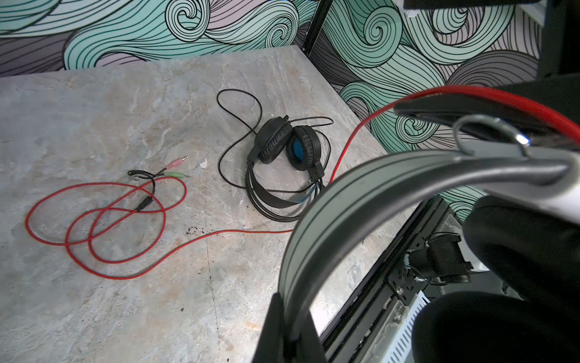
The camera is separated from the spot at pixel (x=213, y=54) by 610 mm.
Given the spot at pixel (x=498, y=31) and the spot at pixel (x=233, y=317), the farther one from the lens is the spot at pixel (x=498, y=31).
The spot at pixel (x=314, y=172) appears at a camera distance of 495 mm.
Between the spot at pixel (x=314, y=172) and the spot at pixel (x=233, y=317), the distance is 324 mm.
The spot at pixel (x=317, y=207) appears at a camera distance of 85 mm.
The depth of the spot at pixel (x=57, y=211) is 324 mm.
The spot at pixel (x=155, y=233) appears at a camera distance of 358 mm.
